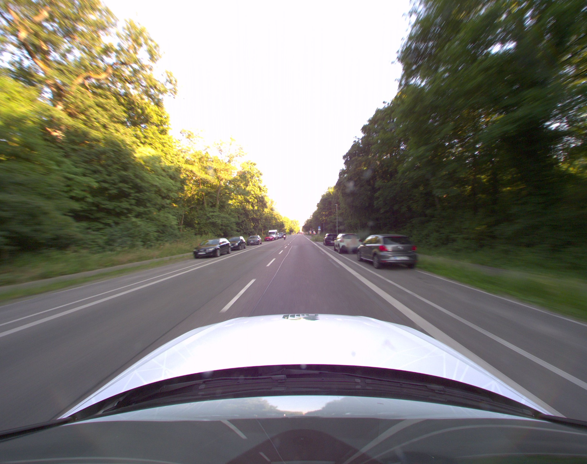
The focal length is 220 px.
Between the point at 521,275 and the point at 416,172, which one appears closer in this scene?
the point at 521,275

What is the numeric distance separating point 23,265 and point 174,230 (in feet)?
41.9

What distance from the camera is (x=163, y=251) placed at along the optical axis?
1909 centimetres

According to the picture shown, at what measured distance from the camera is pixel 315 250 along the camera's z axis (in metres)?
18.7

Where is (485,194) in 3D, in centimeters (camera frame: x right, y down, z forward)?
(1739, -335, 2033)

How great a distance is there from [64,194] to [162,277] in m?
10.2

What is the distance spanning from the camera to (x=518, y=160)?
11.4 meters

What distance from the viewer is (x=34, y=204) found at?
10.5 m

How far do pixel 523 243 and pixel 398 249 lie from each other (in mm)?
8835

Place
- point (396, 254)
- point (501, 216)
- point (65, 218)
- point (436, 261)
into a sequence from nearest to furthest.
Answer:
1. point (396, 254)
2. point (436, 261)
3. point (65, 218)
4. point (501, 216)

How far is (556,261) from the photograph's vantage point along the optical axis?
8.49 m

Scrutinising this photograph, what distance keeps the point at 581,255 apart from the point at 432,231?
9060 millimetres

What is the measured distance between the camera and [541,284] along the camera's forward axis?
5004mm

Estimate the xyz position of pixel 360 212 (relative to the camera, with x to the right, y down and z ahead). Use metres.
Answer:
(7.42, -2.15, 26.09)

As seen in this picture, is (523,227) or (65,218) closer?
(523,227)

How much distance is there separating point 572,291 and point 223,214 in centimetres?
3750

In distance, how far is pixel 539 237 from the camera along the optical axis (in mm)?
9845

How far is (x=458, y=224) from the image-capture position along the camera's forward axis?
46.2 ft

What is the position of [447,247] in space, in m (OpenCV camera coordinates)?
(9.98, 1.09, 14.59)

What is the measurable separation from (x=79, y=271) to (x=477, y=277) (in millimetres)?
17726

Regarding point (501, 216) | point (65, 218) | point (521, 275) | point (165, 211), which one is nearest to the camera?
point (521, 275)

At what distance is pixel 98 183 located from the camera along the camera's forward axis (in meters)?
16.7
